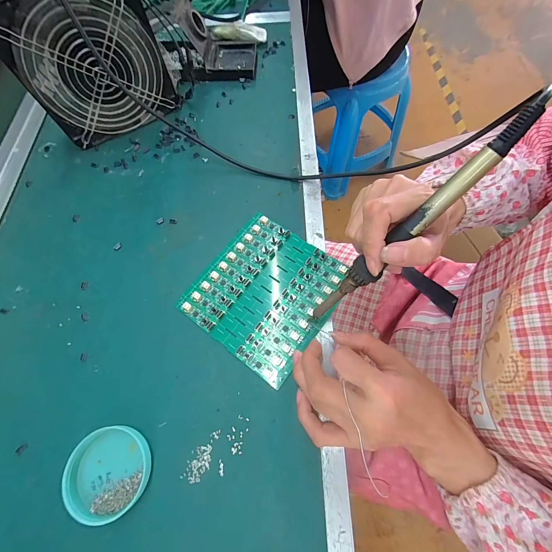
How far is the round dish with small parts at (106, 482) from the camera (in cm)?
22.8
